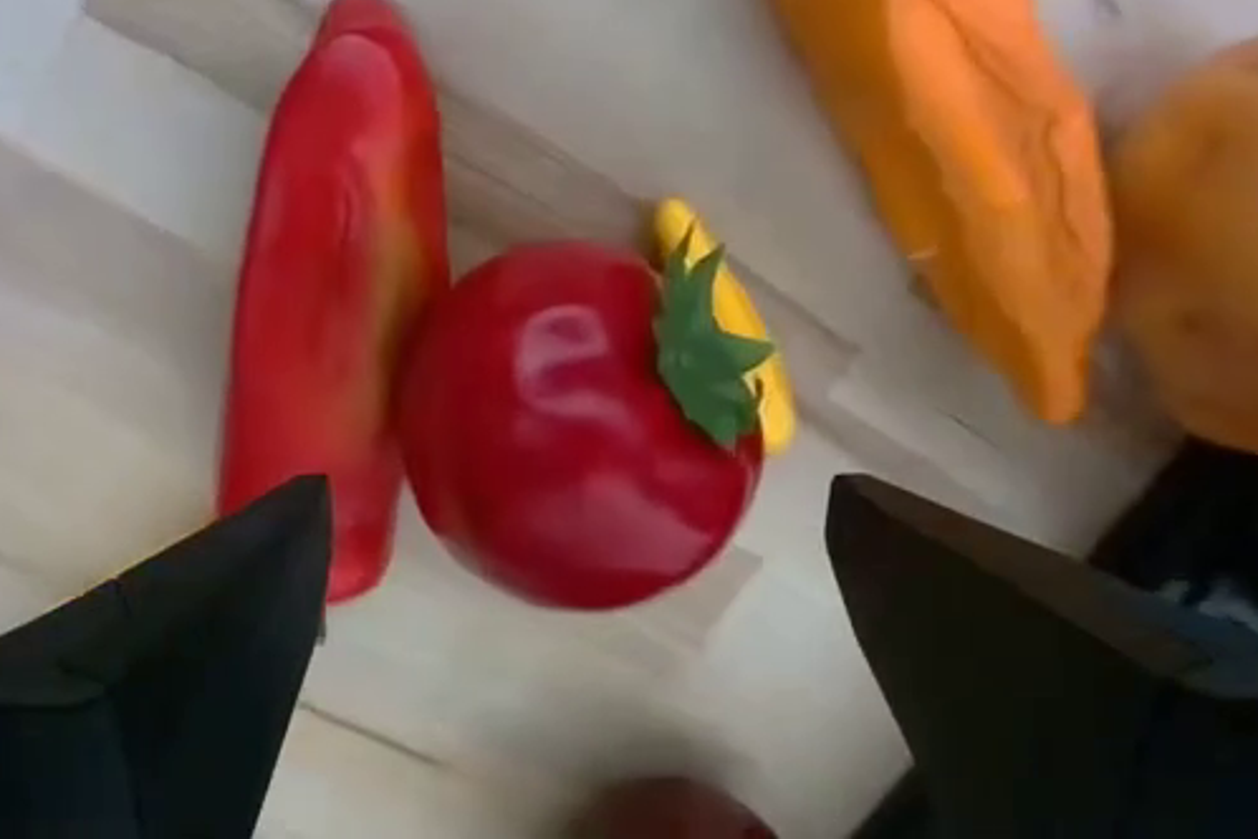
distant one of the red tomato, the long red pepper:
the long red pepper
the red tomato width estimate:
1.9 inches
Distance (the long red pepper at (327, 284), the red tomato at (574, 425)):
2.2 inches
